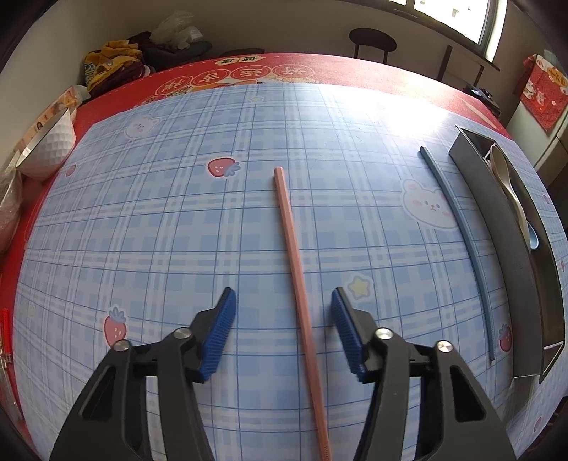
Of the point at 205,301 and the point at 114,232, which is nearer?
the point at 205,301

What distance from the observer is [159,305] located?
0.401 feet

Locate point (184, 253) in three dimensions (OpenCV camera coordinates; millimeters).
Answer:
(-68, 12, 140)

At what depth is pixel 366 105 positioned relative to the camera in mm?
237

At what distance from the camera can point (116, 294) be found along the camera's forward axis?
0.406ft

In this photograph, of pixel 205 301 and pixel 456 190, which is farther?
pixel 456 190

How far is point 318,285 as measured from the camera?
0.130m

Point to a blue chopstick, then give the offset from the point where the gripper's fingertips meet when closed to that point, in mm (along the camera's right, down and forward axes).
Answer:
(469, 241), offset (163, -30, 8)

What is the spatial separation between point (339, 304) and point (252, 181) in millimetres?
115

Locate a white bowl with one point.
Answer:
(50,149)

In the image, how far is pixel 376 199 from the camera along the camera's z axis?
161 mm

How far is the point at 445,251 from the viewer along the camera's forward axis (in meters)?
0.139

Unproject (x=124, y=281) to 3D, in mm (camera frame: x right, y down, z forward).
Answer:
(-117, 34, 129)

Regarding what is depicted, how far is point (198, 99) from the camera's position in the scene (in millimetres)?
247

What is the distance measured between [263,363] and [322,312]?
0.151 feet

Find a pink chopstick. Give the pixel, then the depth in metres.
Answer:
[295, 270], 0.132 metres

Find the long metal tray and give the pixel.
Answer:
(497, 199)

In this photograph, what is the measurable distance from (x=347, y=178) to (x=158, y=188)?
6.46 inches

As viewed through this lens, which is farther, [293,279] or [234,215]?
[234,215]

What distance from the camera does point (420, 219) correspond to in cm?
15.3

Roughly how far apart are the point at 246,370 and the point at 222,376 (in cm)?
1.5
